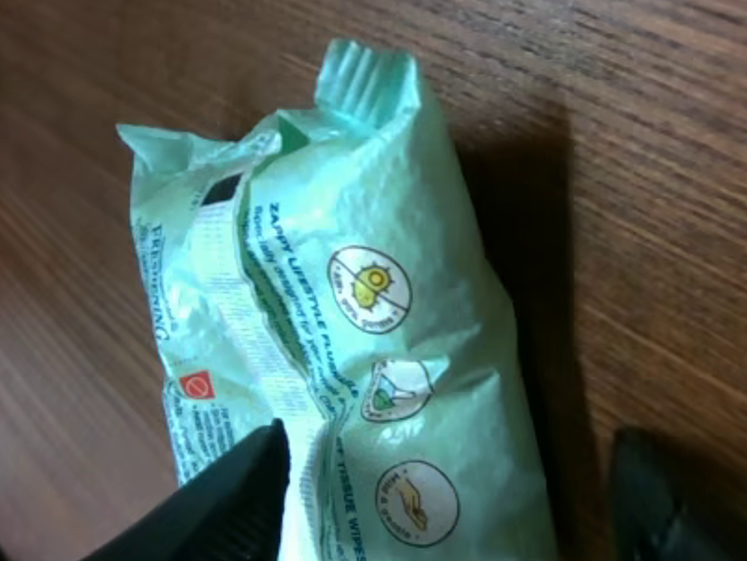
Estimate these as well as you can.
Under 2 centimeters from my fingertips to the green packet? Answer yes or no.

no

